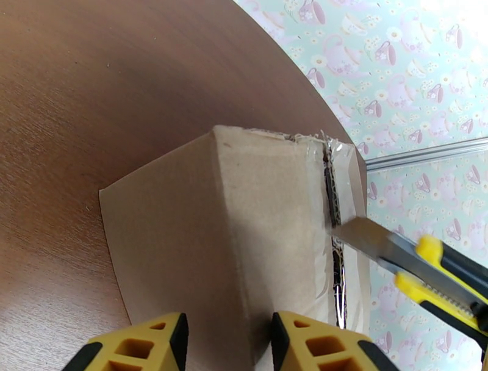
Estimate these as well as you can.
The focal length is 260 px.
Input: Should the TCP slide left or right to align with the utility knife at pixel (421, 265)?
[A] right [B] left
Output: A
